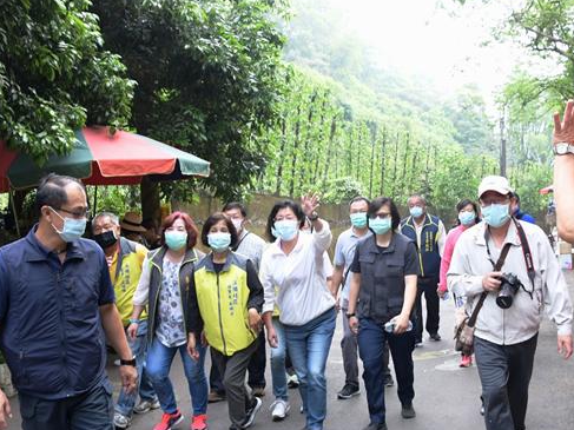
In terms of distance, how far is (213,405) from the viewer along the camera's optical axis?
6.42 metres

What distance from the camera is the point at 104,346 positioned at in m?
3.70

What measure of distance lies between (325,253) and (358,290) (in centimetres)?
43

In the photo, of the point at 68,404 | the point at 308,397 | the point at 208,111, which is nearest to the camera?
the point at 68,404

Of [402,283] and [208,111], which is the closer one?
[402,283]

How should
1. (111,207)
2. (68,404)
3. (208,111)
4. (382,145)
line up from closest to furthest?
(68,404) < (208,111) < (111,207) < (382,145)

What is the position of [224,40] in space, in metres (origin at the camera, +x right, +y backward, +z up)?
(-0.89, -10.06, 2.51)

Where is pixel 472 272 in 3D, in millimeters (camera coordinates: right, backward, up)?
(1273, -4609, -396)

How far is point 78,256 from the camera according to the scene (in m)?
3.56

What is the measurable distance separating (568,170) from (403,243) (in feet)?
10.1

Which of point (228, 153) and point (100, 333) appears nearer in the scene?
point (100, 333)

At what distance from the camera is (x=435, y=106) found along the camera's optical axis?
77922 mm

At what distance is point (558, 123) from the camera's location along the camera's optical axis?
252 cm

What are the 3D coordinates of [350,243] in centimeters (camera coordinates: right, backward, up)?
(66, -707, -30)

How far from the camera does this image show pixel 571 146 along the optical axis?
2435mm

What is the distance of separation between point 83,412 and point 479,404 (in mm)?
3797

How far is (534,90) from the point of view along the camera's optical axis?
19457 millimetres

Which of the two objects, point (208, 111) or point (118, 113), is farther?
point (208, 111)

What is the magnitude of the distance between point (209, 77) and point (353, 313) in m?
5.83

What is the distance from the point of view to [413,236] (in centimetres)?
807

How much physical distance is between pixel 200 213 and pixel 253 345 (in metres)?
8.36

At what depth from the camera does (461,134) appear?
6399 centimetres

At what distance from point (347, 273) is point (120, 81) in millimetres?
3635
